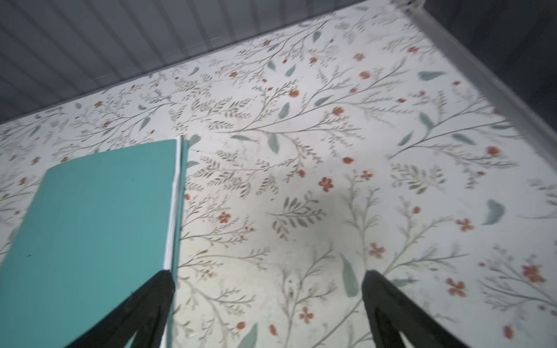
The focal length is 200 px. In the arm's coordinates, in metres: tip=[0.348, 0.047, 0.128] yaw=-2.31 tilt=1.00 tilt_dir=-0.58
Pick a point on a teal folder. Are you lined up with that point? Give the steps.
Teal folder: at (93, 241)
Spot straight below the gripper: (293, 284)
Offset right in the picture ≈ -0.260 m
Offset up in the picture ≈ 0.050 m
Picture right, in the arm's axes = (cos(yaw), sin(yaw)) = (cos(-2.31), sin(-2.31)) = (-0.674, -0.739)
Picture up, in the arm's axes = (-sin(yaw), cos(yaw)) = (0.739, -0.674)
Move = offset right × picture right + offset up × picture up = -0.260 × (-0.674, -0.739) + 0.050 × (0.739, -0.674) = (0.212, 0.158) m
Target = tip + move = (0.348, 0.047) + (0.212, 0.158) = (0.560, 0.205) m
Length of the move = √(0.212² + 0.158²) = 0.264 m
Lined up (within 0.02 m)? 0.264 ≥ 0.02, so no
